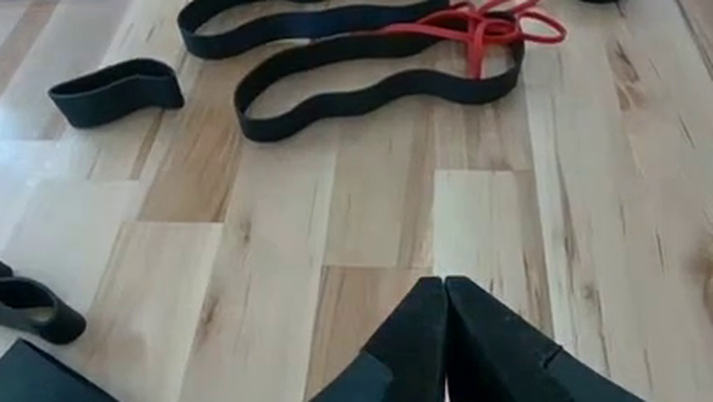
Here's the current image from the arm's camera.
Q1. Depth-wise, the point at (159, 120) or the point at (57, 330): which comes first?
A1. point at (57, 330)

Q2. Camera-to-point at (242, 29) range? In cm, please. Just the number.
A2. 29.9

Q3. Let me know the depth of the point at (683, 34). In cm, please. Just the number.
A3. 28.9

